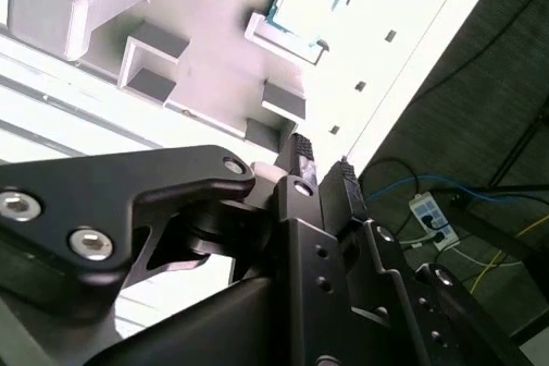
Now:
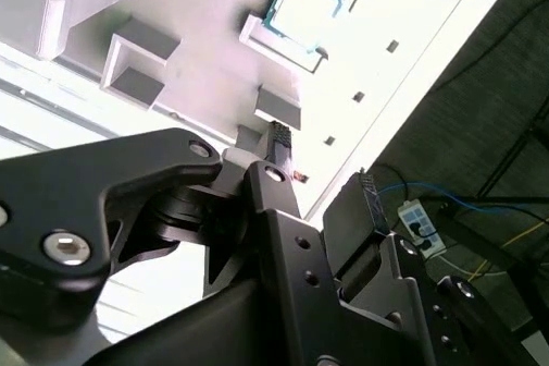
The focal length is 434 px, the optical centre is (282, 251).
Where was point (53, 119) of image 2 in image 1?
[74, 121]
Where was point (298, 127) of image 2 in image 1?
[303, 117]
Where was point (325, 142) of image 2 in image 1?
[330, 131]
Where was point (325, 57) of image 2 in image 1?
[326, 49]
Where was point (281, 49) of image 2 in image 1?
[284, 43]
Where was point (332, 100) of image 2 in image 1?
[335, 90]
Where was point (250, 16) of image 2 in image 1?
[254, 14]
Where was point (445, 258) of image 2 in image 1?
[459, 250]
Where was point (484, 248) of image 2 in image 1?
[498, 239]
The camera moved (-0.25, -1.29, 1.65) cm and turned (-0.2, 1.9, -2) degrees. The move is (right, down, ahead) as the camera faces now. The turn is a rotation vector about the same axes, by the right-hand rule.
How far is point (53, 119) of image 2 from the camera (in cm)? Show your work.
Same point in image 1: (74, 121)
Lens distortion: small
With the camera's turn undone = (74, 121) rotated by (0.2, -1.9, 2) degrees = (61, 110)
Disparity in y = 110 - 119 = -9 px, too small to triangulate
Depth: about 33.1 cm
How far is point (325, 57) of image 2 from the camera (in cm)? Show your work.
Same point in image 1: (326, 49)
Lens distortion: small
With the camera's turn undone = (326, 49) rotated by (0.2, -1.9, 2) degrees = (319, 49)
Disparity in y = 49 - 57 = -8 px, too small to triangulate
Depth: about 28.2 cm
